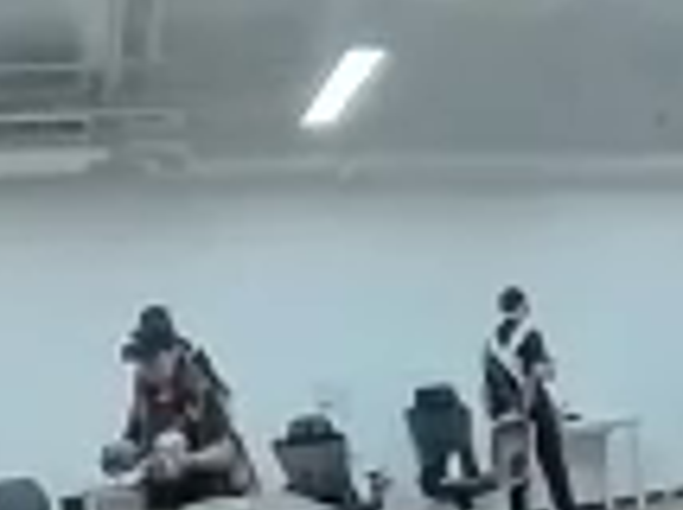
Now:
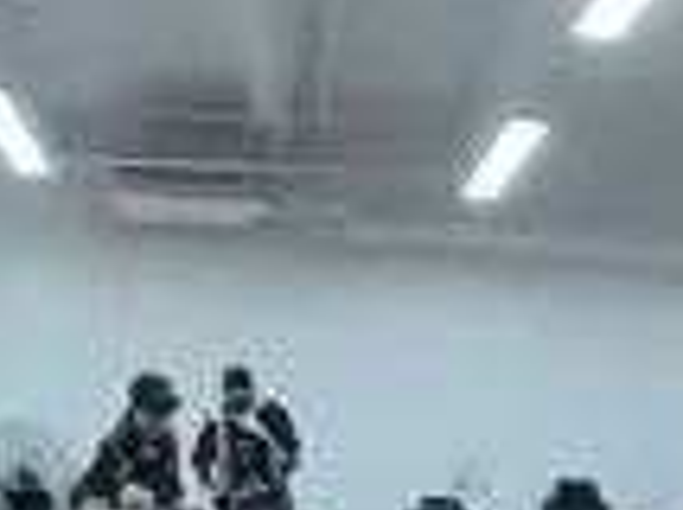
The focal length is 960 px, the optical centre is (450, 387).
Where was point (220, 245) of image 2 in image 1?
[61, 194]
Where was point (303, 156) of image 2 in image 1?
[137, 97]
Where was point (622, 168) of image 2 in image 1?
[451, 84]
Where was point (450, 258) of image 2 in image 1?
[288, 185]
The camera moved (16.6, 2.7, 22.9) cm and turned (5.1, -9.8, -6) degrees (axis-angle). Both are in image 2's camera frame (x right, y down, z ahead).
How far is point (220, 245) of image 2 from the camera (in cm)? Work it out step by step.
Match in image 1: (61, 194)
Lens distortion: too large to triangulate
Depth ≈ 587.4 cm
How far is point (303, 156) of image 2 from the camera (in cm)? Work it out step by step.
Match in image 1: (137, 97)
Lens distortion: too large to triangulate
Depth ≈ 583.2 cm
